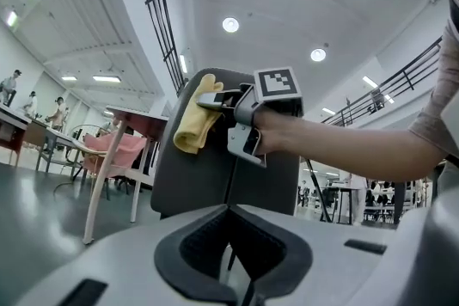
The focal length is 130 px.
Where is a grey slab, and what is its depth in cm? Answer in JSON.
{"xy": [200, 179], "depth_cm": 29.2}
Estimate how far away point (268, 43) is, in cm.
438.5
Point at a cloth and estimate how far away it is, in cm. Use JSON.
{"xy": [197, 125], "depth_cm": 22.9}
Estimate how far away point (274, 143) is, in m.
0.182
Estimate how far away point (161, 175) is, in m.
0.285
